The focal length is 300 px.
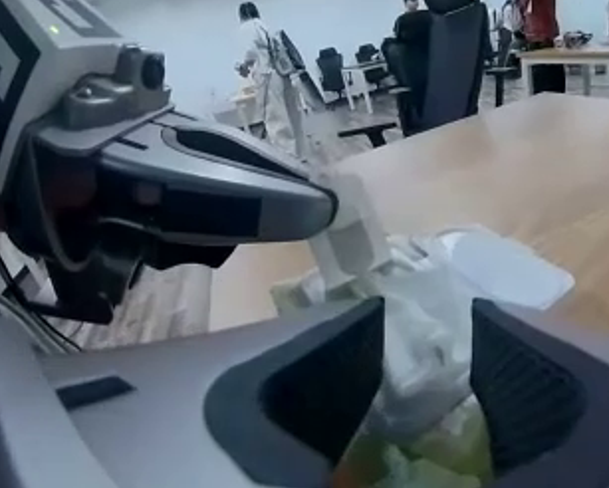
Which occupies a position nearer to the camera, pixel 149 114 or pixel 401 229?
pixel 149 114

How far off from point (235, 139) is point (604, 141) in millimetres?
475

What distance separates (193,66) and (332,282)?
238.23 inches

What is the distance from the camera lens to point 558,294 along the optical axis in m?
0.12

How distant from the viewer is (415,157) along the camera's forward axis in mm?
445

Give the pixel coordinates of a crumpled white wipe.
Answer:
(417, 314)

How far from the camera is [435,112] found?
2.948 ft

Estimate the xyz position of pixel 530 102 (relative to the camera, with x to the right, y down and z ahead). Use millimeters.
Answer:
(510, -315, 502)

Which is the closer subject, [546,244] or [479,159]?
[546,244]

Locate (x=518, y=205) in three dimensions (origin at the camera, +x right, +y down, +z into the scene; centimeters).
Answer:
(21.5, -3.0, 25.5)

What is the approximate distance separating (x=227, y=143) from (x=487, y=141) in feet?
1.38

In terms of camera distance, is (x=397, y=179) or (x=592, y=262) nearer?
(x=592, y=262)

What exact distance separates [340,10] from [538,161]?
5.97 m

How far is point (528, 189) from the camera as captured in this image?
0.877 ft

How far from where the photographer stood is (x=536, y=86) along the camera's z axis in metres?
1.37

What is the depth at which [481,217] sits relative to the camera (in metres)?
0.27

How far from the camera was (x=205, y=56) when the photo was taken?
4.91m

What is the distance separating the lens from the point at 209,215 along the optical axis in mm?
126
